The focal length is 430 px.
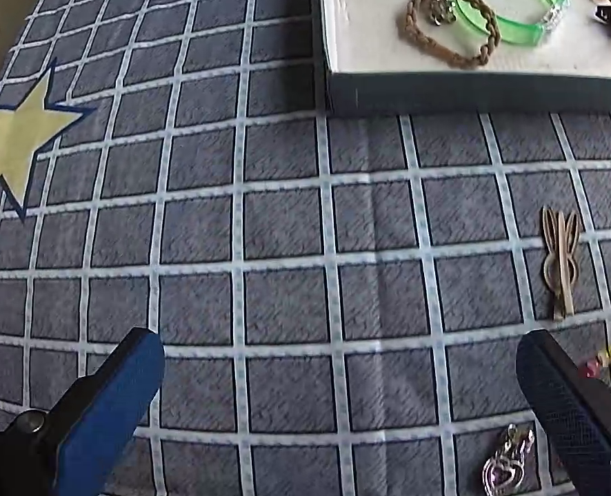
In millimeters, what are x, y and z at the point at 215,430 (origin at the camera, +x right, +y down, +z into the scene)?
(-40, 81, 174)

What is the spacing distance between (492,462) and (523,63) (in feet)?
0.688

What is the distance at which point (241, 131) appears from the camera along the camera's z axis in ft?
0.710

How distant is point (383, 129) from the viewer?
20.5cm

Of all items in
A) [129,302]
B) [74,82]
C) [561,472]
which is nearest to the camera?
[561,472]

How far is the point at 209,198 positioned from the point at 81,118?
0.388 ft

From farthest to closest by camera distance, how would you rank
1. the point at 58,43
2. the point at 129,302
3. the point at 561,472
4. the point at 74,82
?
the point at 58,43, the point at 74,82, the point at 129,302, the point at 561,472

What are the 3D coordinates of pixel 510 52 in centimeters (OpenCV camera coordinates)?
(11.8, -11.3, 20.7)

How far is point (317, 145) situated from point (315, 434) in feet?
0.445

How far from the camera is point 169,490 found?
16.7 cm

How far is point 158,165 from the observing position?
8.60 inches

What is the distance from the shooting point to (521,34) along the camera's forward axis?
198mm

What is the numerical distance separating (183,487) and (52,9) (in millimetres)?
381

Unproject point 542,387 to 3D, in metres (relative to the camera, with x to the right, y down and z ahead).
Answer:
(0.057, 0.035, 0.088)

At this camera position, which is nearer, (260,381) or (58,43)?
(260,381)

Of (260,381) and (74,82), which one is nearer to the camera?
(260,381)

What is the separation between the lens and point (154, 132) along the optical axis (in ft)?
0.741

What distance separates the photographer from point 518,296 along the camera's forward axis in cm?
17.2

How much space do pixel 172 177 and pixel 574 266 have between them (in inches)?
8.11

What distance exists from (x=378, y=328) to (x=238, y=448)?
81 mm

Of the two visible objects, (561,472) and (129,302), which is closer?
(561,472)

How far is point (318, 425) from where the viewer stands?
16.9 cm

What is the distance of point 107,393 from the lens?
8.3cm
